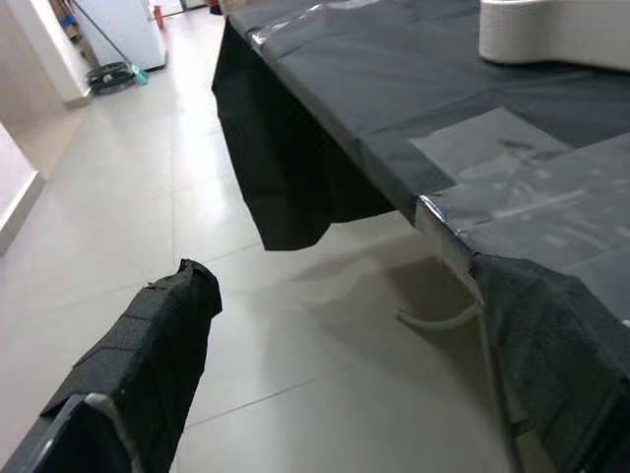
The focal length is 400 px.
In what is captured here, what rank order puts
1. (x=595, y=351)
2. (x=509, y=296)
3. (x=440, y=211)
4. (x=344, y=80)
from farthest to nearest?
(x=344, y=80), (x=440, y=211), (x=509, y=296), (x=595, y=351)

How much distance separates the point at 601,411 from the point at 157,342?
2.88 inches

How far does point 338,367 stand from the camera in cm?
89.3

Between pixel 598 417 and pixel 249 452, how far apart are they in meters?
0.843

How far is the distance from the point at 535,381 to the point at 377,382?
0.827 m

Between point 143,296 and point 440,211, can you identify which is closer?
point 143,296

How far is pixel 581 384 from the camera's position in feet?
0.216

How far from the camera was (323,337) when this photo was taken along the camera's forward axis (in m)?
0.961

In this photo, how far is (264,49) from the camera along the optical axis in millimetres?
442

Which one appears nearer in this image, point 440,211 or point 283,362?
point 440,211

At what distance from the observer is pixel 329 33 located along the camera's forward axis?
0.416 meters

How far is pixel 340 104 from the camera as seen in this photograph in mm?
265

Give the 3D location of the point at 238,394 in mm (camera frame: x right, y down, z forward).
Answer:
(-184, 344, 880)

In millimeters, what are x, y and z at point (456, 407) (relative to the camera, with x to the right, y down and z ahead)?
(262, 336, 795)

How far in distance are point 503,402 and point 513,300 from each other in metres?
0.645

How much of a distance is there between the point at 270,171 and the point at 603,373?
77.0 cm

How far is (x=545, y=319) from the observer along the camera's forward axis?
75 millimetres

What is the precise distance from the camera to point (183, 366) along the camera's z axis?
3.20 inches

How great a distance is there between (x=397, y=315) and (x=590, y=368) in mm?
938

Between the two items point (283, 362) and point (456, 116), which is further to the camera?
point (283, 362)

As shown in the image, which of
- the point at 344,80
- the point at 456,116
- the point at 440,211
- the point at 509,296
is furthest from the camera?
the point at 344,80

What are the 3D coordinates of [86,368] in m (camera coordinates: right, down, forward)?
(-0.038, 0.021, 0.064)

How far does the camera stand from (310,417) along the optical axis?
2.684 ft
